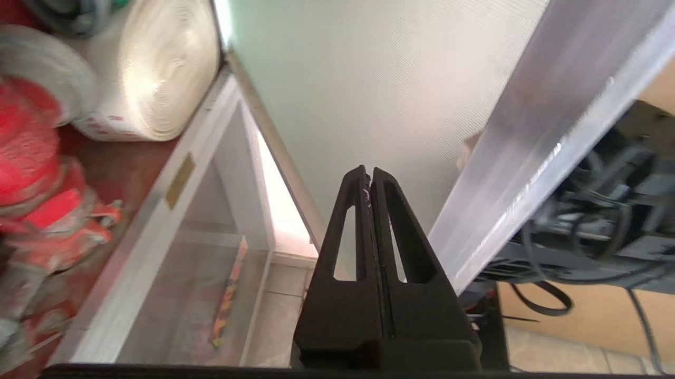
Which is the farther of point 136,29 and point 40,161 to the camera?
point 136,29

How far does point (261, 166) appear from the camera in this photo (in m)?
0.958

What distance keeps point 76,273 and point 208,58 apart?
42.2cm

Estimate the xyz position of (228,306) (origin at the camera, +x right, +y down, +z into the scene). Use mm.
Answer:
(-279, 294, 871)

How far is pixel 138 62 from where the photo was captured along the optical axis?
16.84 inches

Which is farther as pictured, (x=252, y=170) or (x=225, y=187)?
(x=252, y=170)

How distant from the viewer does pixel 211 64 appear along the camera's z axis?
2.063 feet

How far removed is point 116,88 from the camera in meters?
0.406

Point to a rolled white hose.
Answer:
(152, 68)

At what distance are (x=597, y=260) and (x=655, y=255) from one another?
56mm

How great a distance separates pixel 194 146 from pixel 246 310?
68.0cm

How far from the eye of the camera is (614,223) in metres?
0.368

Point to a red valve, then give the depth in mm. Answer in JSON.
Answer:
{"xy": [31, 174], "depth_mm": 295}

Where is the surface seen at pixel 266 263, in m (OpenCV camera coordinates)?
(-0.271, 0.273, 1.296)

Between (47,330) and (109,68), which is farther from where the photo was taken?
(109,68)

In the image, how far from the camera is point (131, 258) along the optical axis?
0.428 m

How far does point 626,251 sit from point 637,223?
35 mm

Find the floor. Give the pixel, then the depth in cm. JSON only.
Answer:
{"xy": [279, 310], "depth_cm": 134.1}

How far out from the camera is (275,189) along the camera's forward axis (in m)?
1.025

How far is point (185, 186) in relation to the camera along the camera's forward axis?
21.58 inches
